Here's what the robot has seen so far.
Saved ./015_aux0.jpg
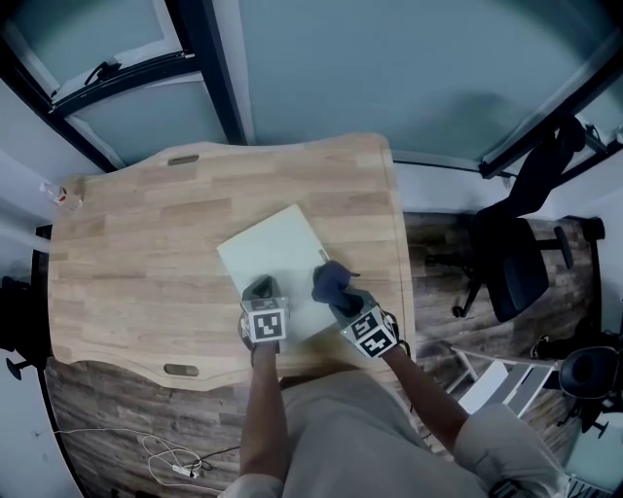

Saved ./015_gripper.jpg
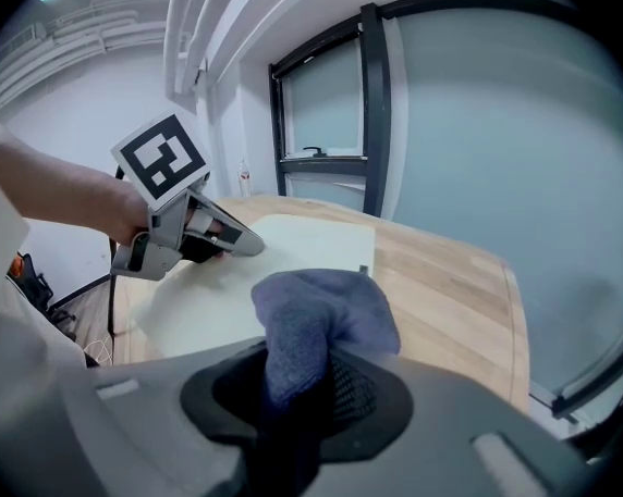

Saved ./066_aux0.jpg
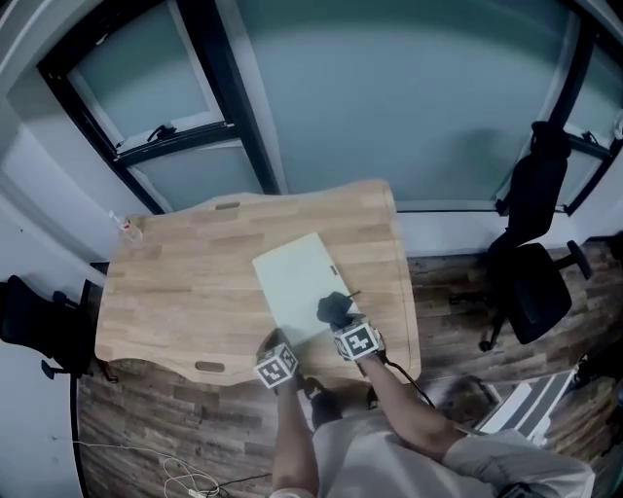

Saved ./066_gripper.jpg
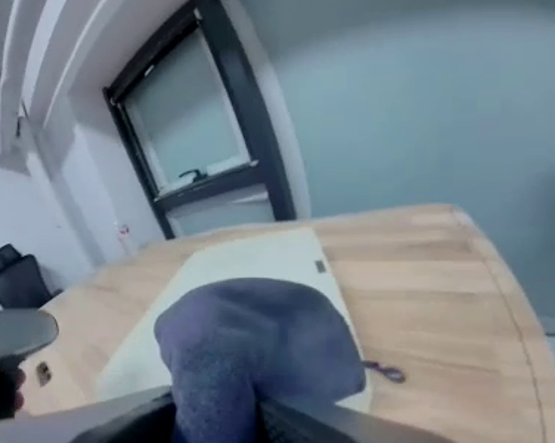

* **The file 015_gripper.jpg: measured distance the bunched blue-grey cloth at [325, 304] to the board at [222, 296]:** 10.6 centimeters
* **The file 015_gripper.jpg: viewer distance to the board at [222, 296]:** 14.6 centimeters
